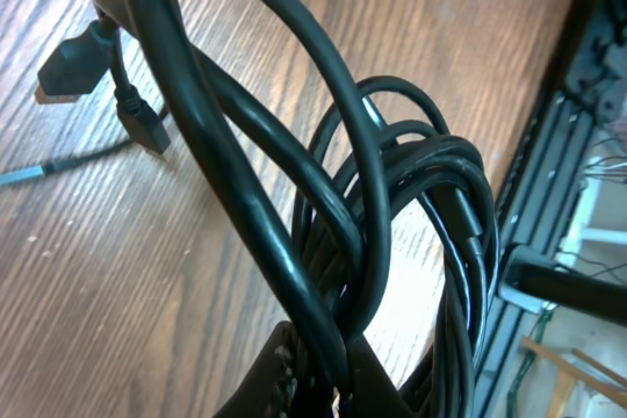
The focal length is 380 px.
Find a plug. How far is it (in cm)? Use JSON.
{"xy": [141, 120], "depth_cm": 19.5}
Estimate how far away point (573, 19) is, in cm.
32.5
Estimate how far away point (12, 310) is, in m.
0.203
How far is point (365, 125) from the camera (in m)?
0.084
